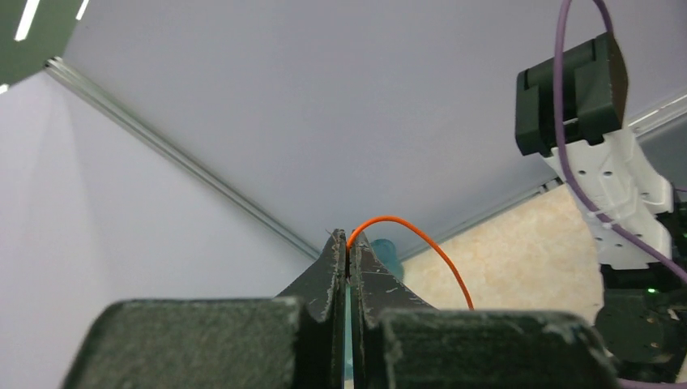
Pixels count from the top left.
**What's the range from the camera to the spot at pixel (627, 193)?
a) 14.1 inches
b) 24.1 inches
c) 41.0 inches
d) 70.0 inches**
a

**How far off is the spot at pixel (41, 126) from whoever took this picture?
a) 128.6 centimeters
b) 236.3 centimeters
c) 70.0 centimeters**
c

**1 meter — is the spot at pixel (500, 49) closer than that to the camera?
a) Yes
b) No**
a

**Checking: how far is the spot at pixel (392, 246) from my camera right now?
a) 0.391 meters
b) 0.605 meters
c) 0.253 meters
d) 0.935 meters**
d

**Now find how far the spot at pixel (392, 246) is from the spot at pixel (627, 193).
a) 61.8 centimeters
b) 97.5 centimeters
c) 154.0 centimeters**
a

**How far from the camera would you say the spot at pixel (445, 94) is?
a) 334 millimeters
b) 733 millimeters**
b

